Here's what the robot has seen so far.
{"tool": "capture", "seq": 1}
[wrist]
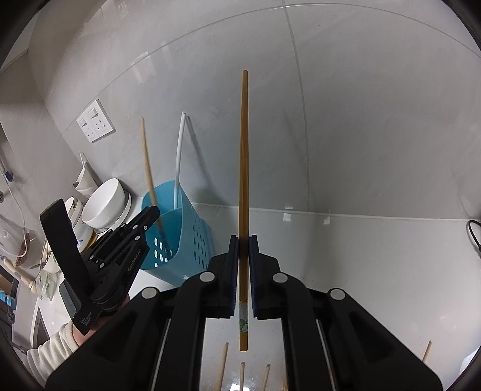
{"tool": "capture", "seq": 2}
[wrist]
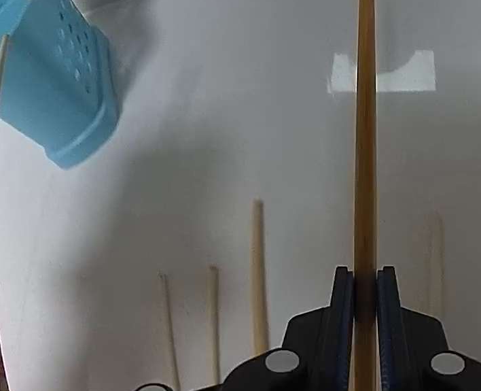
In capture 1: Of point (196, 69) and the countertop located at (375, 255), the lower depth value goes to point (196, 69).
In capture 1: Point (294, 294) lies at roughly six centimetres from the camera.
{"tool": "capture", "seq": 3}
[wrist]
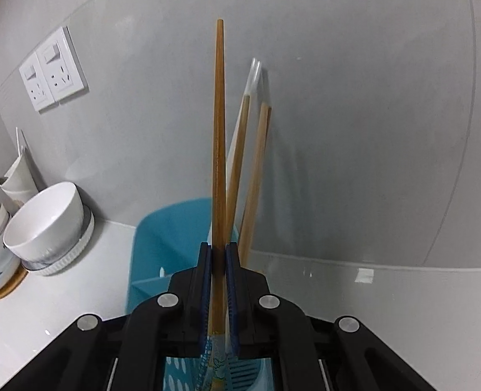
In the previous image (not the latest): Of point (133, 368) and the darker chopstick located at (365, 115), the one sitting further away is point (133, 368).
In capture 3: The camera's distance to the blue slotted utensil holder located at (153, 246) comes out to twenty-one centimetres.
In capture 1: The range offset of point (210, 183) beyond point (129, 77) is fifteen centimetres.
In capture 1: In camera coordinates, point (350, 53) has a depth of thirteen centimetres.
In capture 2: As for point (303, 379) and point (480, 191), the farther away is point (480, 191).
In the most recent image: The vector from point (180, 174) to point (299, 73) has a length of seventeen centimetres.
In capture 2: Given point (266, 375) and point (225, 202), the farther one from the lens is point (225, 202).
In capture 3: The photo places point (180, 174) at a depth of twenty-nine centimetres.
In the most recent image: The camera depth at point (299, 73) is seventeen centimetres.
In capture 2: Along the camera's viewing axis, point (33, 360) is thirty centimetres out.
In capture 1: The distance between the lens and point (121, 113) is twenty-eight centimetres.
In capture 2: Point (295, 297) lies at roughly twenty-four centimetres from the camera.
